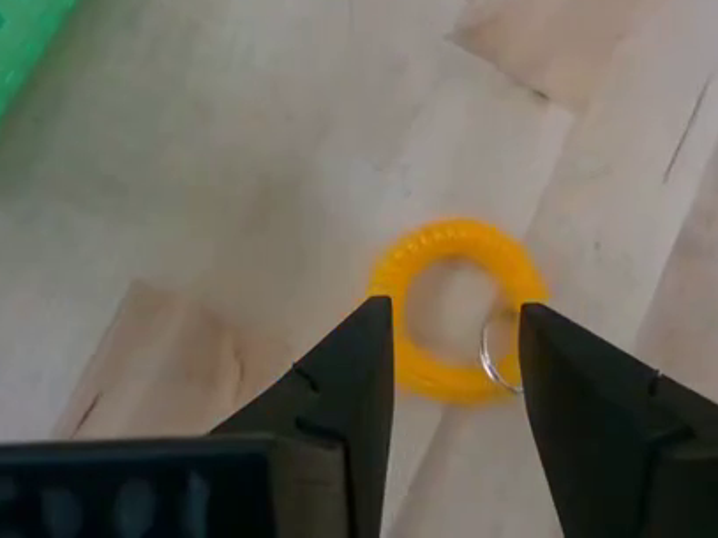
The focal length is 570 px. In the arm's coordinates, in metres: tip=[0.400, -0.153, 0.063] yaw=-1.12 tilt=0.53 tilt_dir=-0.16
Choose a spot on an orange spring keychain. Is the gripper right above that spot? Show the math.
Orange spring keychain: at (456, 309)
Spot straight below the gripper: (380, 304)
Gap right in the picture ≈ 0.024 m
Gap up in the picture ≈ -0.001 m
Picture right, in the arm's axes = (cos(yaw), sin(yaw)) = (cos(-1.12), sin(-1.12)) = (0.436, -0.900)
Picture up, in the arm's axes = (-sin(yaw), cos(yaw)) = (0.900, 0.436)
Move = gap right × picture right + gap up × picture up = 0.024 × (0.436, -0.900) + (-0.001) × (0.900, 0.436) = (0.010, -0.022) m
Target = tip + move = (0.400, -0.153) + (0.010, -0.022) = (0.410, -0.175) m
Distance to move = √(0.010² + (-0.022)²) = 0.024 m
Lined up (within 0.02 m)? 0.024 ≥ 0.02, so no
